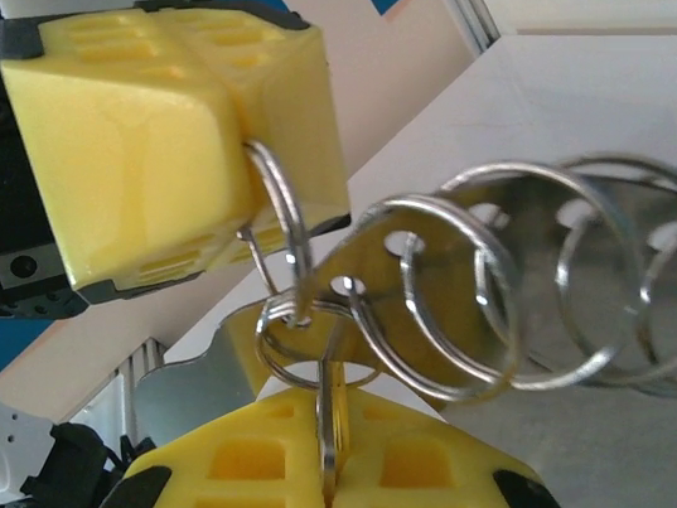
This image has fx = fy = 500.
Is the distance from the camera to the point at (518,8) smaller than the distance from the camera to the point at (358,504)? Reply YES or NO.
NO.
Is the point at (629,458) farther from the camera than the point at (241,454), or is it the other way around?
The point at (629,458).
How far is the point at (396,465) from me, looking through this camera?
Approximately 7.2 cm.
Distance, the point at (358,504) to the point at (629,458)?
Approximately 31.7 cm.
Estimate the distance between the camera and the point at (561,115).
Approximately 55.0 cm.
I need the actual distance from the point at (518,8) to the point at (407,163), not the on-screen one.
Approximately 29.0 cm.
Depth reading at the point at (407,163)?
Approximately 67.5 cm.
